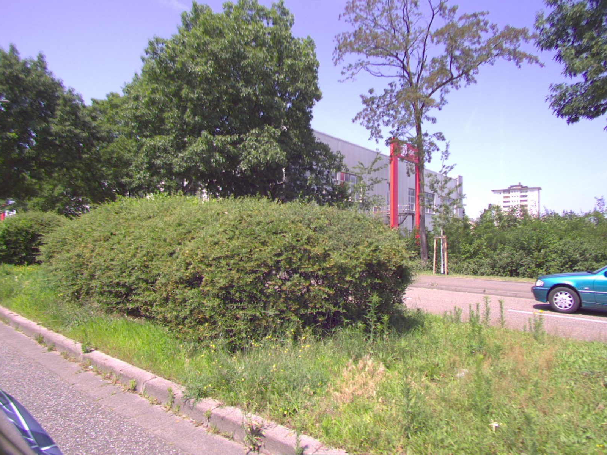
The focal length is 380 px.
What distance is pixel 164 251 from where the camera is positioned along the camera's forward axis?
17.2ft

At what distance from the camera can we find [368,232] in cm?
449

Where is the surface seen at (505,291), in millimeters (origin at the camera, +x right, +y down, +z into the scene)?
(6847, 2098, 12584)

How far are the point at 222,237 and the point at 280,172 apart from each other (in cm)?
1971

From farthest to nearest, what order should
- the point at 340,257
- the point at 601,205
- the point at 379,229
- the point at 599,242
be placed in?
the point at 601,205
the point at 599,242
the point at 379,229
the point at 340,257

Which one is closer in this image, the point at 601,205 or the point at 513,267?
the point at 513,267

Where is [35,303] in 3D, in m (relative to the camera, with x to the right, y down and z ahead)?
(-4.74, 1.31, 6.88)

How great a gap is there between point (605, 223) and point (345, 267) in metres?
24.2

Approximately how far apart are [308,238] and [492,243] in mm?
25760

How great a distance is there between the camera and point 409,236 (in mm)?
4294

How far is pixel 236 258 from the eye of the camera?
13.8 ft

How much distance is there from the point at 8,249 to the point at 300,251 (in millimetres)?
14006

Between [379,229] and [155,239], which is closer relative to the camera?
[379,229]

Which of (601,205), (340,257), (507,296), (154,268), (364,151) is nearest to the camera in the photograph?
(340,257)

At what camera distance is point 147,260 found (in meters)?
5.36

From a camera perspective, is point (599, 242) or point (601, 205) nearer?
point (599, 242)

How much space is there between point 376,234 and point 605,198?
27.9m

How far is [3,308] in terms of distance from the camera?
7656mm

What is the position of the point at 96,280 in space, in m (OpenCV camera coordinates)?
(-3.53, 0.88, 6.62)

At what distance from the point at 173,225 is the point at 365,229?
116 inches

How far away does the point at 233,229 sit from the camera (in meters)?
4.62

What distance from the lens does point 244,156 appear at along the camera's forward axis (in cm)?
2041

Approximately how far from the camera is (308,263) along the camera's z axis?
166 inches
